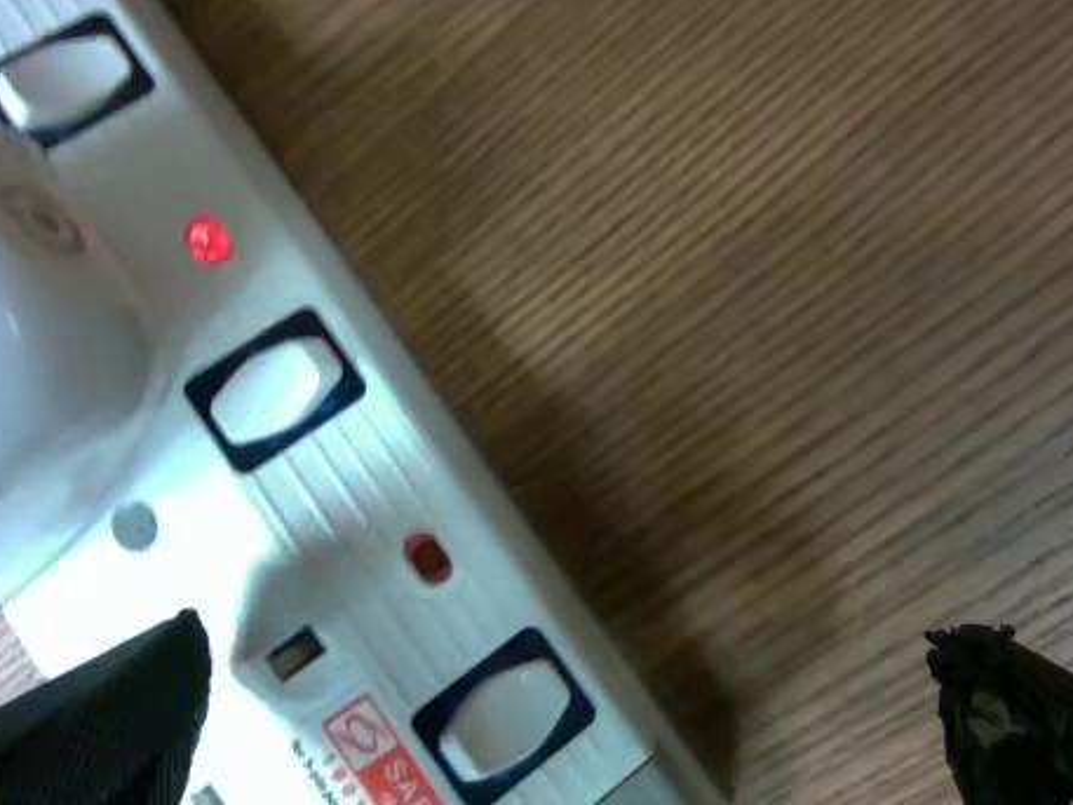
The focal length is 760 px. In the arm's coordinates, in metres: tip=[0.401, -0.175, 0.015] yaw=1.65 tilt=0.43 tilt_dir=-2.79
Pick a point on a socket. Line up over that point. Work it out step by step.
Socket: pixel (362, 489)
Where the gripper would land: (583, 635)
Error right in the image ≈ -0.031 m
Error up in the image ≈ 0.019 m
Image right, in the arm's axes = (cos(yaw), sin(yaw)) = (cos(1.65), sin(1.65)) = (-0.079, 0.997)
Image up, in the arm's axes = (-sin(yaw), cos(yaw)) = (-0.997, -0.079)
Move = error right * image right + error up * image up = -0.031 * (-0.079, 0.997) + 0.019 * (-0.997, -0.079) = (-0.016, -0.032) m
Target = tip + move = (0.401, -0.175) + (-0.016, -0.032) = (0.385, -0.207) m
Length of the move = sqrt((-0.016)^2 + (-0.032)^2) = 0.036 m
Already lined up (within 0.02 m)? 0.036 >= 0.02, so no
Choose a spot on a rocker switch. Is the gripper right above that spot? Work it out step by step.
Rocker switch: pixel (273, 393)
Where the gripper would land: (583, 635)
Error right in the image ≈ -0.044 m
Error up in the image ≈ 0.033 m
Image right, in the arm's axes = (cos(yaw), sin(yaw)) = (cos(1.65), sin(1.65)) = (-0.079, 0.997)
Image up, in the arm's axes = (-sin(yaw), cos(yaw)) = (-0.997, -0.079)
Move = error right * image right + error up * image up = -0.044 * (-0.079, 0.997) + 0.033 * (-0.997, -0.079) = (-0.029, -0.046) m
Target = tip + move = (0.401, -0.175) + (-0.029, -0.046) = (0.372, -0.221) m
Length of the move = sqrt((-0.029)^2 + (-0.046)^2) = 0.054 m
Lined up (within 0.02 m)? 0.054 >= 0.02, so no
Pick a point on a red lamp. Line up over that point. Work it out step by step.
Red lamp: pixel (205, 240)
Where the gripper would land: (583, 635)
Error right in the image ≈ -0.055 m
Error up in the image ≈ 0.055 m
Image right, in the arm's axes = (cos(yaw), sin(yaw)) = (cos(1.65), sin(1.65)) = (-0.079, 0.997)
Image up, in the arm's axes = (-sin(yaw), cos(yaw)) = (-0.997, -0.079)
Move = error right * image right + error up * image up = -0.055 * (-0.079, 0.997) + 0.055 * (-0.997, -0.079) = (-0.050, -0.059) m
Target = tip + move = (0.401, -0.175) + (-0.050, -0.059) = (0.351, -0.234) m
Length of the move = sqrt((-0.050)^2 + (-0.059)^2) = 0.077 m
Already lined up (within 0.02 m)? 0.077 >= 0.02, so no
